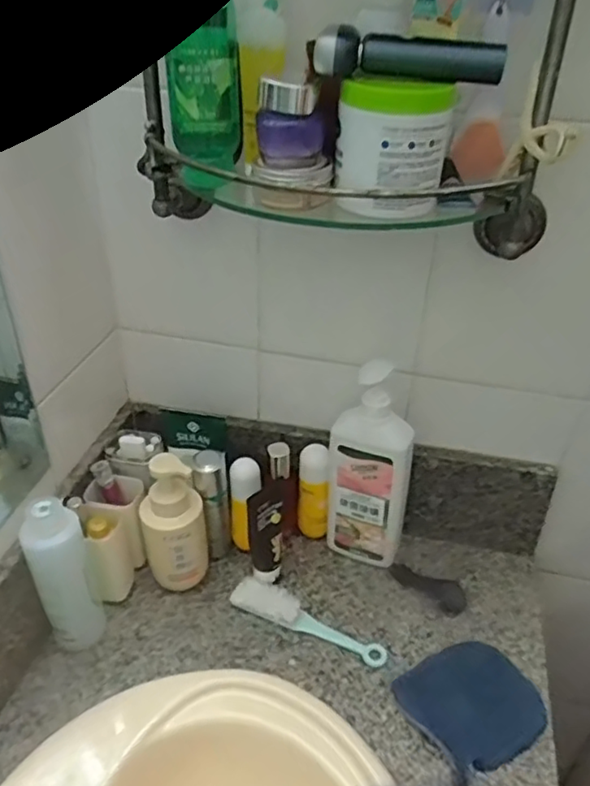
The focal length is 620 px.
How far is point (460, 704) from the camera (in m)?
0.68
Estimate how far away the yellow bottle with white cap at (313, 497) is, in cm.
83.5
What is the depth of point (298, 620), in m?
0.75
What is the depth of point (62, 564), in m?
0.67
